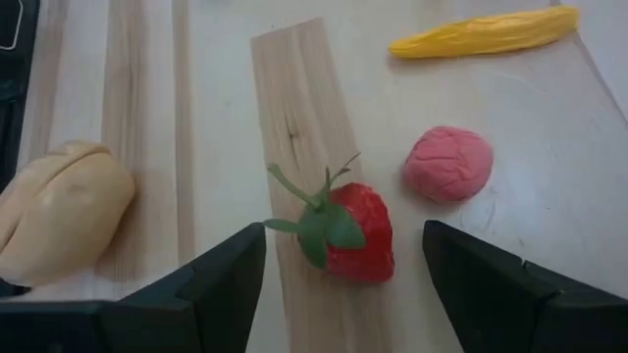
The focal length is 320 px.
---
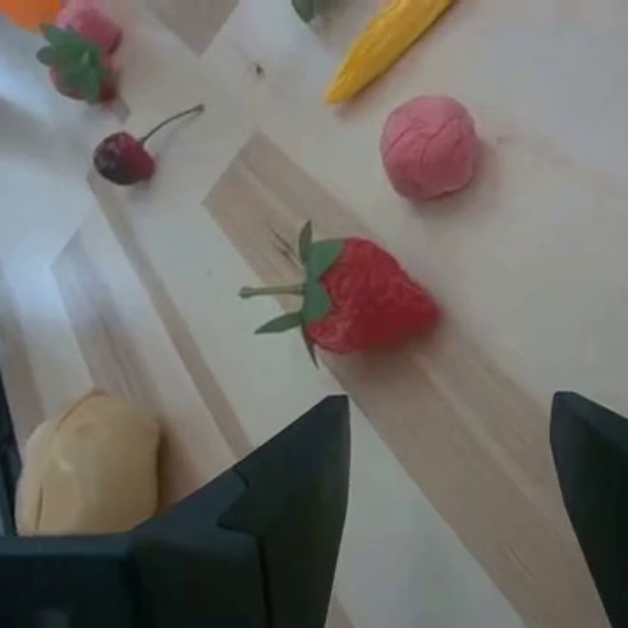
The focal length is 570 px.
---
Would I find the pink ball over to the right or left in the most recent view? Right.
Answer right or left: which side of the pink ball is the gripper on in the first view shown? Left.
